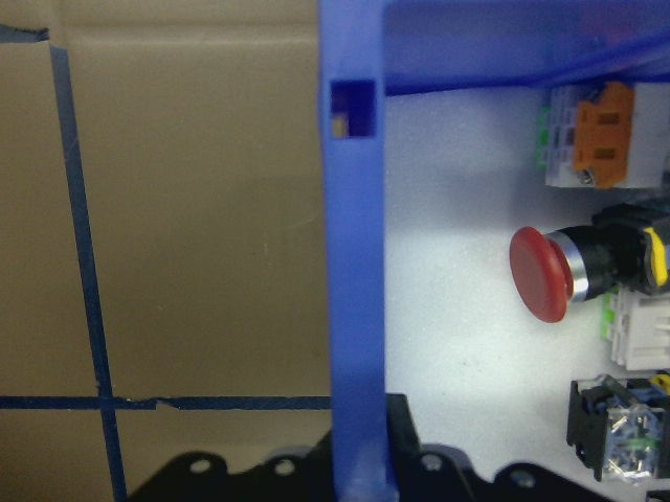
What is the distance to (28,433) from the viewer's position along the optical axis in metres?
0.343

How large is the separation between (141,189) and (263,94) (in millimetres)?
96

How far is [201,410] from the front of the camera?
33.7 centimetres

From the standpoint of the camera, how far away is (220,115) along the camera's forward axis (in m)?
0.292

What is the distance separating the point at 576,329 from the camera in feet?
0.725

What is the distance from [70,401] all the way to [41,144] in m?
0.175

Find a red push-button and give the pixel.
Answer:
[543, 273]

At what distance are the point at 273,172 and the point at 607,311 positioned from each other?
196 millimetres

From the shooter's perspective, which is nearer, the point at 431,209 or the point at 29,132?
the point at 431,209

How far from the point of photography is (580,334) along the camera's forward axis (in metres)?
0.221

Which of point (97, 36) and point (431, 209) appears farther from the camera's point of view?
point (97, 36)

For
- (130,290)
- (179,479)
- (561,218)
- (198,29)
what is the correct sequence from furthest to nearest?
(130,290)
(198,29)
(561,218)
(179,479)

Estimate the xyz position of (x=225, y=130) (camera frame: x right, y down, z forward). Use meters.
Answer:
(-0.069, -0.073, 0.294)

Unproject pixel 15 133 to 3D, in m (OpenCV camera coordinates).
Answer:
(-0.198, -0.072, 0.294)

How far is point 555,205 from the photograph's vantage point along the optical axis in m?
0.210

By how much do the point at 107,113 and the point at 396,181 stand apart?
0.629ft

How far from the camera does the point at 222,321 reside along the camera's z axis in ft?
1.056

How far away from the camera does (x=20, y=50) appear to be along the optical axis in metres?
0.284
